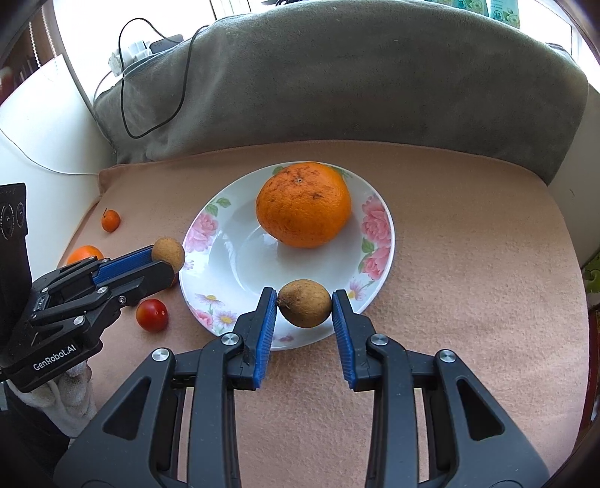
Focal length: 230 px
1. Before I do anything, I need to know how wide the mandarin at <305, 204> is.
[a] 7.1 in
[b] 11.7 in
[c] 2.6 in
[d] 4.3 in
[c] 2.6 in
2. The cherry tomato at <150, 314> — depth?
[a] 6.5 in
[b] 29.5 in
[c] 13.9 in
[a] 6.5 in
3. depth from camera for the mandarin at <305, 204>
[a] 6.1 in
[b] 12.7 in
[a] 6.1 in
